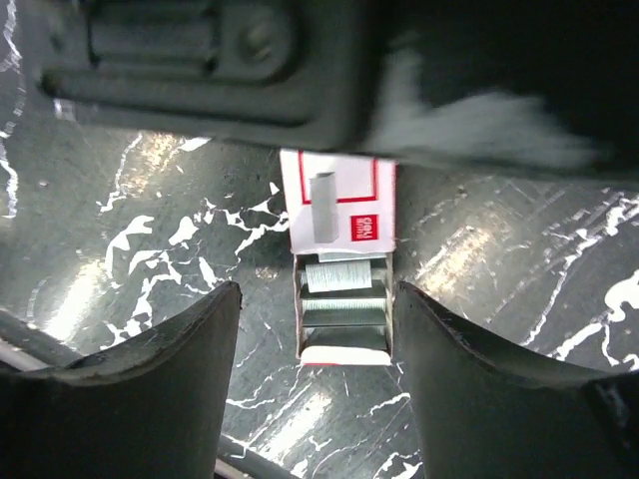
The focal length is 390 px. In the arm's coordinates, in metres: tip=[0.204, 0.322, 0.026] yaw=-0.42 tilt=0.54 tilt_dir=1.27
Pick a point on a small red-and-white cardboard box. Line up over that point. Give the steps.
Small red-and-white cardboard box: pixel (349, 219)
Spot straight below the gripper: (320, 285)
Error right in the image ≈ 0.011 m
Error up in the image ≈ 0.029 m
Image right, in the arm's axes = (cos(yaw), sin(yaw)) = (cos(-0.42), sin(-0.42)) = (0.913, -0.408)
Image up, in the arm's axes = (-sin(yaw), cos(yaw)) = (0.408, 0.913)
Move = error right × image right + error up × image up = 0.011 × (0.913, -0.408) + 0.029 × (0.408, 0.913) = (0.022, 0.022) m
Target = tip + move = (0.204, 0.322) + (0.022, 0.022) = (0.226, 0.344) m
Length of the move = √(0.022² + 0.022²) = 0.031 m
Lined up before the move (within 0.02 m)? 0.031 ≥ 0.02, so no
